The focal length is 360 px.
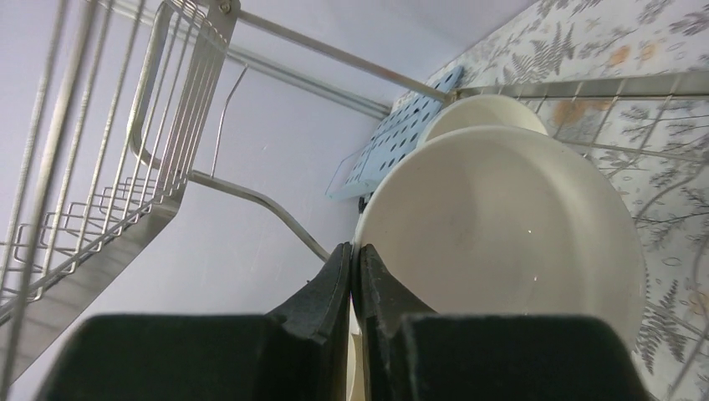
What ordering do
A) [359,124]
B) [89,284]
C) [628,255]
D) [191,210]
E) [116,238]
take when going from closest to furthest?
[628,255] → [89,284] → [116,238] → [191,210] → [359,124]

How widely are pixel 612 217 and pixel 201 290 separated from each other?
888 millimetres

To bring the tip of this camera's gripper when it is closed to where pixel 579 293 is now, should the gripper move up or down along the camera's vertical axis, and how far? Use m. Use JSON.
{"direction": "down", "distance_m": 0.021}

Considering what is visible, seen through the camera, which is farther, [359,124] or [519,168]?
[359,124]

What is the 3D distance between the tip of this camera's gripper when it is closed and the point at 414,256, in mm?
36

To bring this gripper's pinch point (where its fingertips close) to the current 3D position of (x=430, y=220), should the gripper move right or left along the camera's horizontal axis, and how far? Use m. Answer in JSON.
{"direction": "right", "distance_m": 0.035}

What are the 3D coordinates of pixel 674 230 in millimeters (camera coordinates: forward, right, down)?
(239, 211, 18)

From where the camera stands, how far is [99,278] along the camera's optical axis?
271mm

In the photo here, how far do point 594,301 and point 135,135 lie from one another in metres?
0.418

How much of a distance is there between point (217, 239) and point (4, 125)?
1.592 ft

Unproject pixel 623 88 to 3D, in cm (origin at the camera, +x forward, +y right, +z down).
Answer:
(30.9, 22.9, -10.0)

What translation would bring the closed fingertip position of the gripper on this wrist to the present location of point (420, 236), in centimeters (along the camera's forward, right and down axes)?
(2.2, 3.0, -0.3)

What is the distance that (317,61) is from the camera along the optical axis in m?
0.841

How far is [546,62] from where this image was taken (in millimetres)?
417

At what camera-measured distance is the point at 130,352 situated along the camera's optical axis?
0.032 m

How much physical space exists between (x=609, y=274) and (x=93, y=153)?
0.964m

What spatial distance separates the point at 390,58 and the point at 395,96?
0.170 meters

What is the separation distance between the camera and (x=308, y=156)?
940 millimetres

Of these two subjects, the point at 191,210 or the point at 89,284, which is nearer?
the point at 89,284

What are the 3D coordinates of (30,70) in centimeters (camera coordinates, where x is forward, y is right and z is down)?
(75.6, -69.2, -28.4)

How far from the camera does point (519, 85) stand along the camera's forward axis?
0.449 metres

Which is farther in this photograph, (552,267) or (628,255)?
(552,267)

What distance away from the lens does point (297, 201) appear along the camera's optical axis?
931 millimetres

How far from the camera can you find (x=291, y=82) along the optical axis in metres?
0.922

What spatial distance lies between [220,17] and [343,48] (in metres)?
0.409

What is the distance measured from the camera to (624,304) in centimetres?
14.6

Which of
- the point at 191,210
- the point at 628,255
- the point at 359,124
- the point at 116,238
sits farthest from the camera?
the point at 359,124
